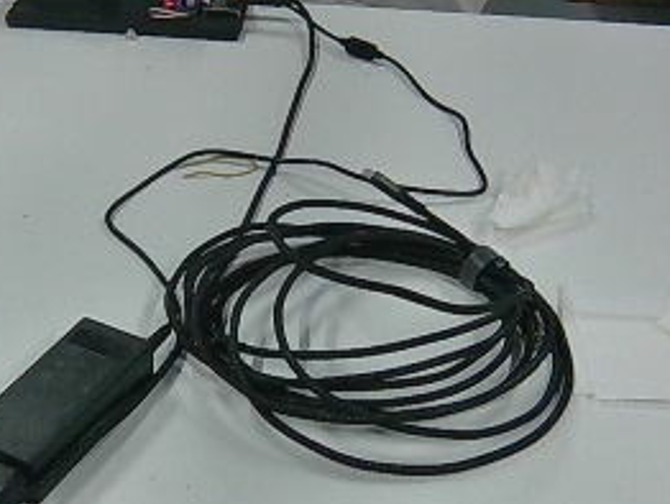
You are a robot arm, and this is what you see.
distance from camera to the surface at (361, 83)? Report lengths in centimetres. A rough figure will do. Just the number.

94

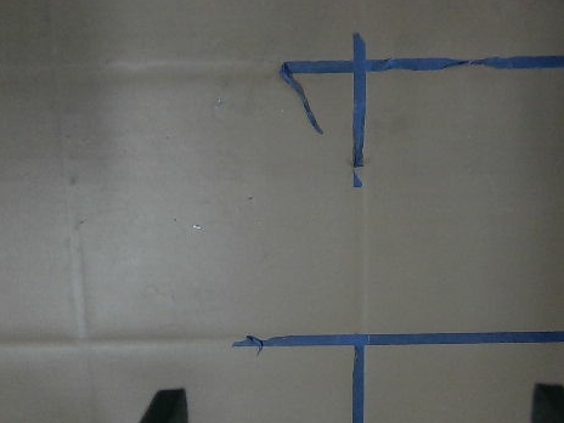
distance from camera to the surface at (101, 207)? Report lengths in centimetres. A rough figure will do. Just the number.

49

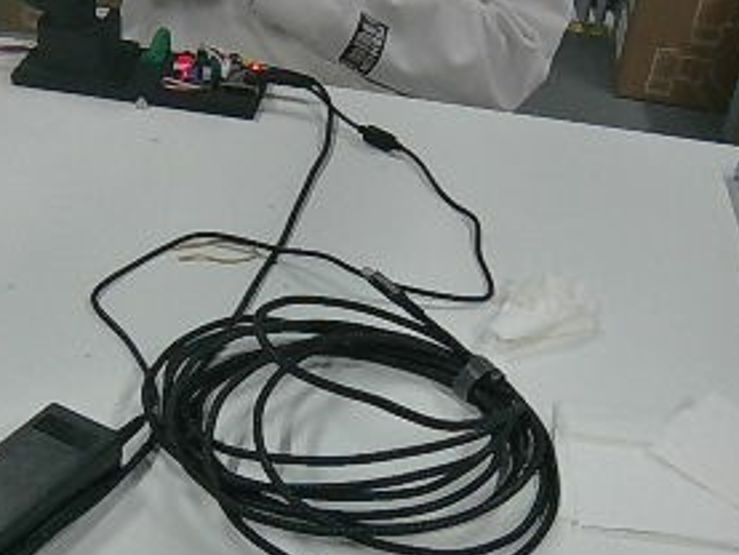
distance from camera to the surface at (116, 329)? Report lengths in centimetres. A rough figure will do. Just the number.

74

